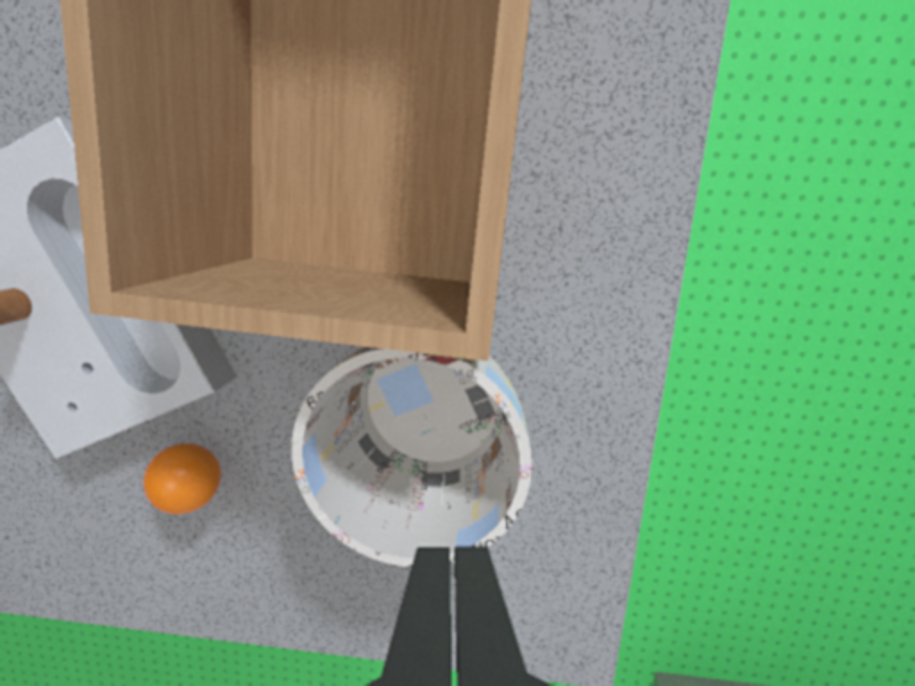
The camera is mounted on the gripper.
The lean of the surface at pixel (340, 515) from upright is 3 deg.
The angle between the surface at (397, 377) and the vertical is 90 deg.
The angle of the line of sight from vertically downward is 16 deg.
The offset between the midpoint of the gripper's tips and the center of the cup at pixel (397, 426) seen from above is 20 mm.
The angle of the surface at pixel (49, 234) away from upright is 0 deg.
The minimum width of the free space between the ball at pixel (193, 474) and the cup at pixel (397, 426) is 64 mm.
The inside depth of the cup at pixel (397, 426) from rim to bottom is 51 mm.
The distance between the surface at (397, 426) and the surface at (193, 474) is 85 mm.
